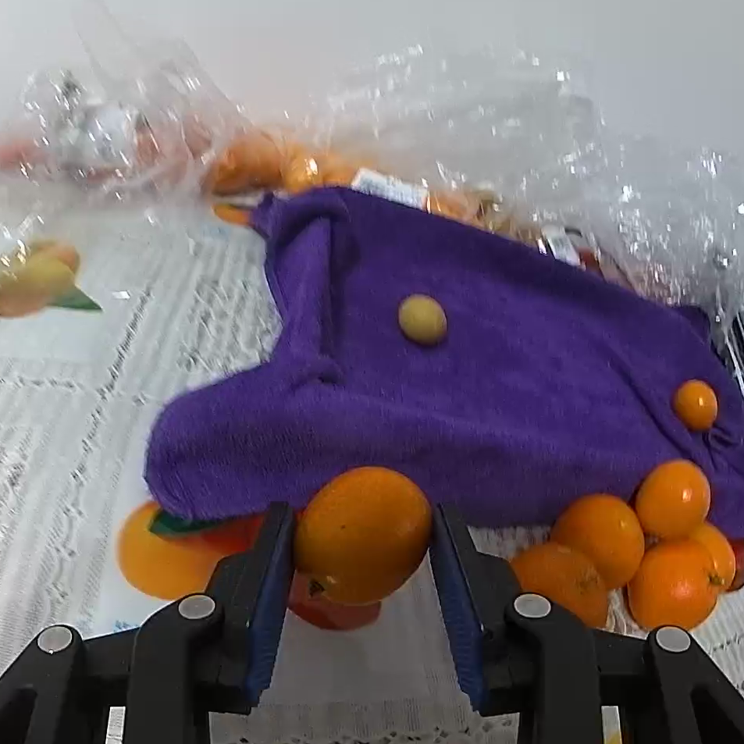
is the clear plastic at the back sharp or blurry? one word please blurry
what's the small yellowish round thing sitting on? it's sitting on the purple towel.
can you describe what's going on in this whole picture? a black two-fingered gripper is holding an orange fruit above a table with a fruit-patterned cover. a purple towel is spread out with a small yellowish round thing and a small orange one on it, and more orange fruit is piled at the right. clear crinkly plastic bags with stuff in them are along the back.
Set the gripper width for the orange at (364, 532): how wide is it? ~3.3 cm
